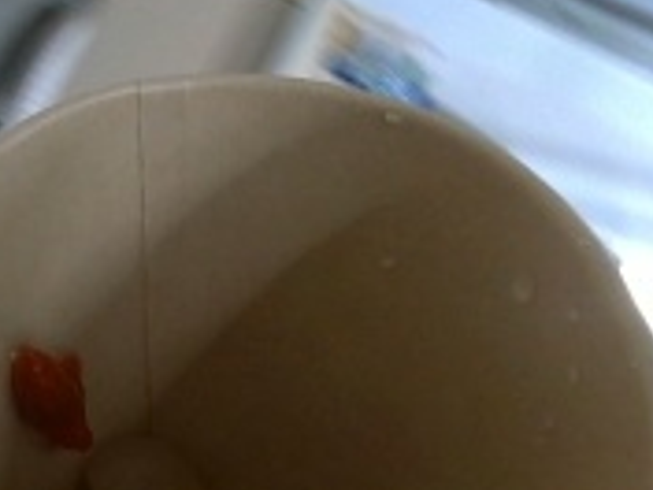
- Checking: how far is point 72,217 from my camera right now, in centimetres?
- Around 9.6 cm.
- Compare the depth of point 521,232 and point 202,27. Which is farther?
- Farther: point 202,27
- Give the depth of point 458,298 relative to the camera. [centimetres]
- I'd estimate 10.3 cm.
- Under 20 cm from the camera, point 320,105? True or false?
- true
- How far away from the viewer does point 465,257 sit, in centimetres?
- 10.1 cm from the camera.
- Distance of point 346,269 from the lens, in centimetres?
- 11.8 cm, roughly.
